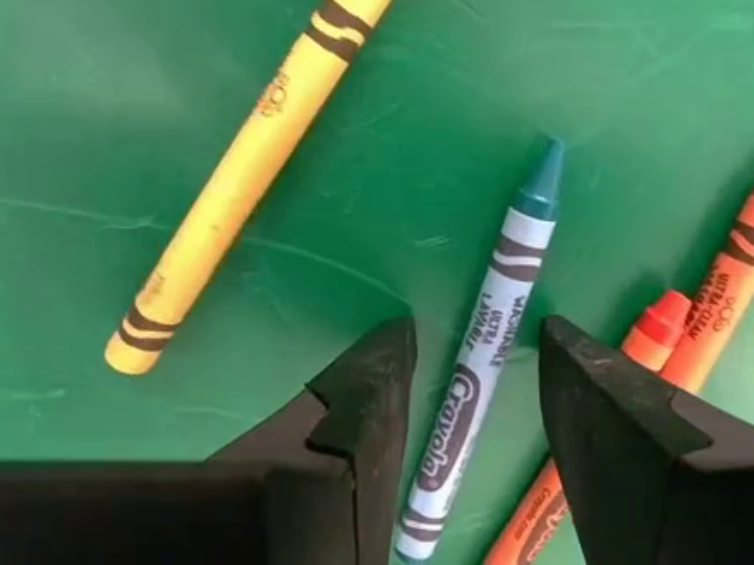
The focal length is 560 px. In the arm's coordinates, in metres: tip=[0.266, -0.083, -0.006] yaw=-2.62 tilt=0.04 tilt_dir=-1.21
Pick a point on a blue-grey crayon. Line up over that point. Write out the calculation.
Blue-grey crayon: pixel (498, 297)
Spot straight below the gripper: (482, 347)
Error right in the picture ≈ 0.002 m
Error up in the picture ≈ 0.010 m
Picture right, in the arm's axes = (cos(yaw), sin(yaw)) = (cos(-2.62), sin(-2.62)) = (-0.867, -0.498)
Picture up, in the arm's axes = (-sin(yaw), cos(yaw)) = (0.498, -0.867)
Move = error right · picture right + error up · picture up = 0.002 · (-0.867, -0.498) + 0.010 · (0.498, -0.867) = (0.003, -0.010) m
Goal = tip + move = (0.266, -0.083) + (0.003, -0.010) = (0.269, -0.093) m
Distance to move = √(0.003² + (-0.010)²) = 0.010 m
Lined up already (within 0.02 m)? 0.010 < 0.02, so yes
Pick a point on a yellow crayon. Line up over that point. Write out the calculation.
Yellow crayon: pixel (256, 151)
Spot straight below the gripper: (482, 347)
Error right in the picture ≈ -0.038 m
Error up in the picture ≈ 0.038 m
Picture right, in the arm's axes = (cos(yaw), sin(yaw)) = (cos(-2.62), sin(-2.62)) = (-0.867, -0.498)
Picture up, in the arm's axes = (-sin(yaw), cos(yaw)) = (0.498, -0.867)
Move = error right · picture right + error up · picture up = -0.038 · (-0.867, -0.498) + 0.038 · (0.498, -0.867) = (0.052, -0.014) m
Goal = tip + move = (0.266, -0.083) + (0.052, -0.014) = (0.318, -0.097) m
Distance to move = √(0.052² + (-0.014)²) = 0.054 m
Lined up already (within 0.02 m)? 0.054 ≥ 0.02, so no
